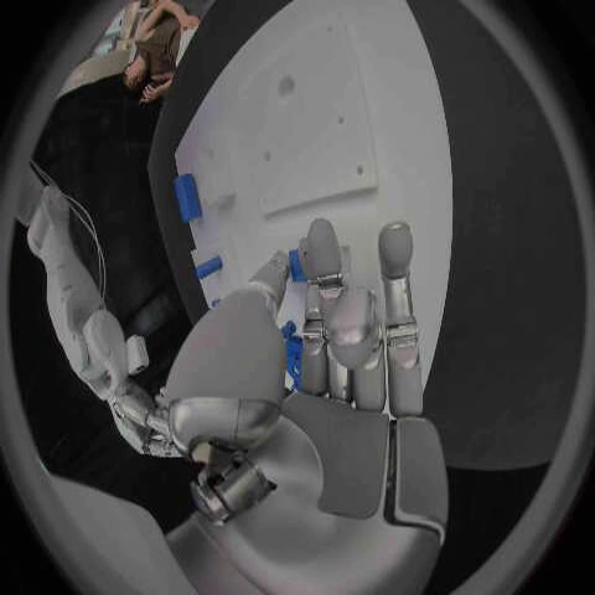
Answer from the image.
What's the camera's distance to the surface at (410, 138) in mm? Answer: 69 mm
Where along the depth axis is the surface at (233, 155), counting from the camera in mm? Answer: 145 mm
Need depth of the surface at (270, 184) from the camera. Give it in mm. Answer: 134 mm
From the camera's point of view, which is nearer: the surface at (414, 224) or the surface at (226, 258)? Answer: the surface at (414, 224)
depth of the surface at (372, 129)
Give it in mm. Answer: 78 mm
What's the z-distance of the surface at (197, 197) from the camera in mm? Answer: 209 mm
